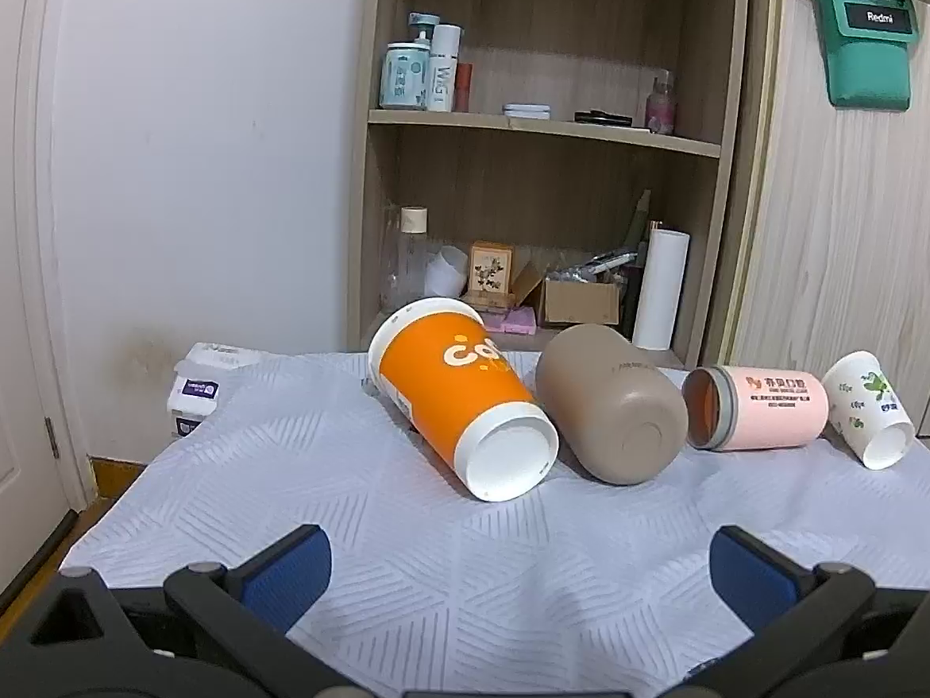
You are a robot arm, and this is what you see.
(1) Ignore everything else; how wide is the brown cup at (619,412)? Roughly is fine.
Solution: 7 centimetres
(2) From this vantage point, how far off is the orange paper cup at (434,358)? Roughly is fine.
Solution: 36 centimetres
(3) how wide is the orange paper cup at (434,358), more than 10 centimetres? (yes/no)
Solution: no
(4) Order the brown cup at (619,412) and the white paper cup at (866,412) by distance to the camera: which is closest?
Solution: the brown cup
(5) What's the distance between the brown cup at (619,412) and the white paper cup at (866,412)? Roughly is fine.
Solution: 23 centimetres
